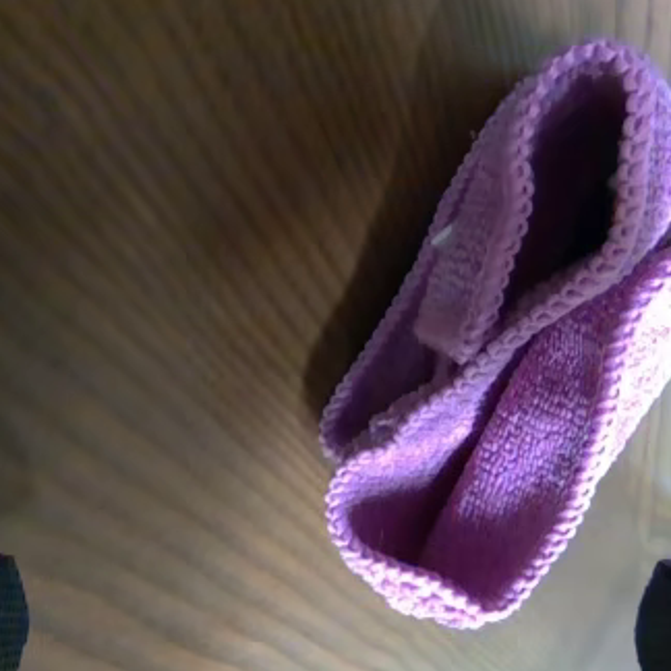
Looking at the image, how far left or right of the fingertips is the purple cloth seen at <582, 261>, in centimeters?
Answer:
3.9 right
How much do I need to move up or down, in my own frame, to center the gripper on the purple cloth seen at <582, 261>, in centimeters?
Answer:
4.0 up
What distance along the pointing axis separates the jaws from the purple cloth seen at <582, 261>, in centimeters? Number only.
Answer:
2.5
